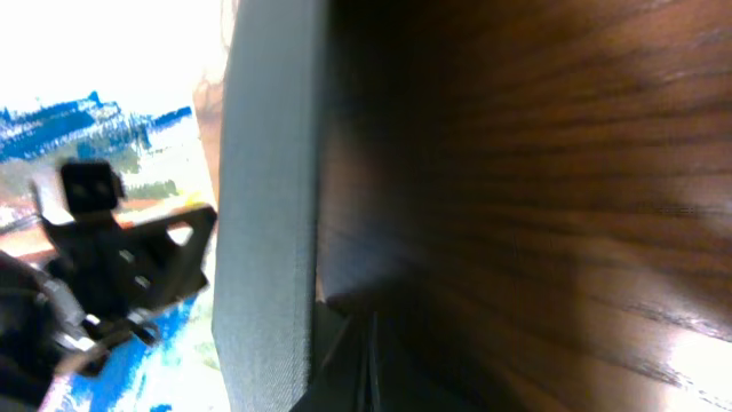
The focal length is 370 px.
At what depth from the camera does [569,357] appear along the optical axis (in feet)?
0.324

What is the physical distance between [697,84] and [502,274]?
67 mm

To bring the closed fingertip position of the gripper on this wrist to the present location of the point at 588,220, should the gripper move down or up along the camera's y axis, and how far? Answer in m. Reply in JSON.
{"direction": "up", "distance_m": 0.031}

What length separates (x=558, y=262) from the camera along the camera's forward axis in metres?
0.095

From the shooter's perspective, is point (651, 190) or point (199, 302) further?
point (199, 302)

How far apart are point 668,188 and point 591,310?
3.5cm

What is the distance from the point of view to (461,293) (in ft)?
0.438

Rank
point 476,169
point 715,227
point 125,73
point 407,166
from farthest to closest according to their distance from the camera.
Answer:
point 125,73, point 407,166, point 476,169, point 715,227

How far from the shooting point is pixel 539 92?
8.9 centimetres

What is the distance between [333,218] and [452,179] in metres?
0.113

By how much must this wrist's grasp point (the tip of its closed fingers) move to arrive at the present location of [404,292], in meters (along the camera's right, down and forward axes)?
(0.019, 0.005, 0.075)

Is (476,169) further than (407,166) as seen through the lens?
No

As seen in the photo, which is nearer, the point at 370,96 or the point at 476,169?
the point at 476,169

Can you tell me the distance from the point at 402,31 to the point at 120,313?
256 mm

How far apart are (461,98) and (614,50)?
0.044 metres

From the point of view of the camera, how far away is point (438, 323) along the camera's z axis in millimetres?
150

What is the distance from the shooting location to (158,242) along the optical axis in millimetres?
256

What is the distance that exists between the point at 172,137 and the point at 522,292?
1.127 metres

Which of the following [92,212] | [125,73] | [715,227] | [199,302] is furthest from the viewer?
[199,302]

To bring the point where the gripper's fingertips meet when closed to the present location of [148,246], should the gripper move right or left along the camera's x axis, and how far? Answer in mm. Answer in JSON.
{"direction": "left", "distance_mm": 149}

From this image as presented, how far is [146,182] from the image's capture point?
3.419ft

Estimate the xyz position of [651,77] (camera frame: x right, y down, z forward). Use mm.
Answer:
(54, -24, 69)

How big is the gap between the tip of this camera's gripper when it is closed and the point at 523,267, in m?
0.050

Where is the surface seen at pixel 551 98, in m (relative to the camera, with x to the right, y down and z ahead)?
(0.045, -0.025, 0.087)

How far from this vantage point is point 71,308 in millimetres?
235

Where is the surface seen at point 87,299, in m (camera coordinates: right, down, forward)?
(-0.183, 0.063, 0.244)

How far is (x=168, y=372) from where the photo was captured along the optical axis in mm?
1121
